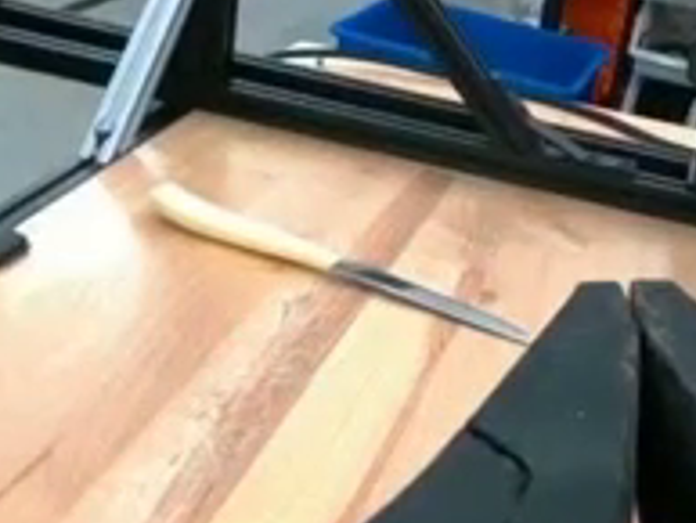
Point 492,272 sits 24.5 in from the camera.
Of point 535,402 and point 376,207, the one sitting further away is point 376,207.
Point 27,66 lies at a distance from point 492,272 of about 15.1 in.
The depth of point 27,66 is 32.4 in.
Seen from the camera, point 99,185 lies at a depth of 26.4 in.
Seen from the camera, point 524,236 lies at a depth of 26.3 in.
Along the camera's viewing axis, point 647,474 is 3.4 in out.
